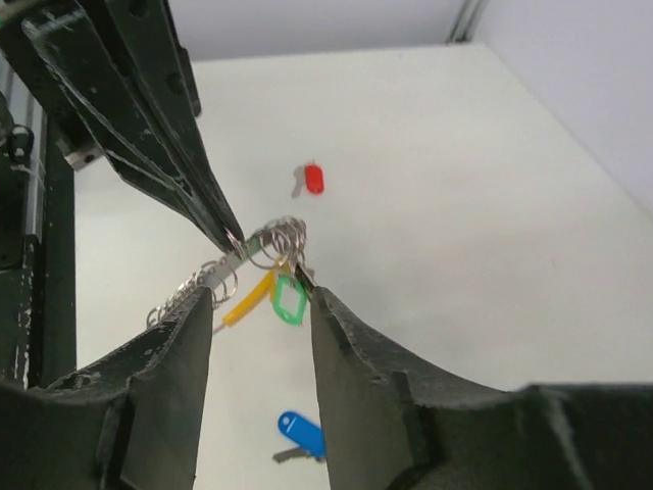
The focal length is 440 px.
Q: Could you work out how far sideways the hand needs to shift to line up with the red key located at (314,184)?
(1) left 0.063 metres
(2) right 0.063 metres
A: (2) right 0.063 metres
Q: Should the end effector go left or right so it's aligned with the blue key located at (299,429)?
(1) right
(2) left
A: (1) right
Q: How much more forward travel do the fingers need to be level with the red key located at (314,184)?
(1) 1.444 metres
(2) 0.314 metres
(3) 0.674 metres
(4) 0.146 metres
A: (2) 0.314 metres
Q: how far forward must the claw go to be level with the blue key located at (299,429)
(1) 0.055 metres
(2) 0.018 metres
(3) 0.031 metres
(4) 0.010 metres
A: (3) 0.031 metres
